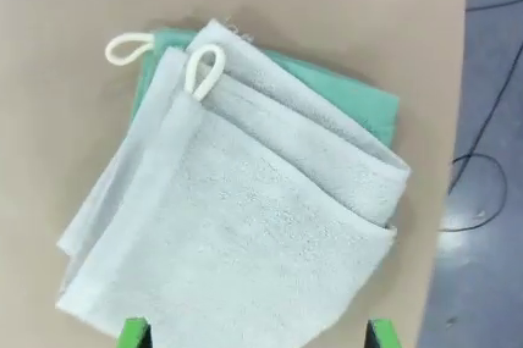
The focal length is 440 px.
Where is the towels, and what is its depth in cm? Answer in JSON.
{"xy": [237, 233], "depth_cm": 26.3}
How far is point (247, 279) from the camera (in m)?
0.269
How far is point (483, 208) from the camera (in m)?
1.158
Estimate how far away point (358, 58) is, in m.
0.283
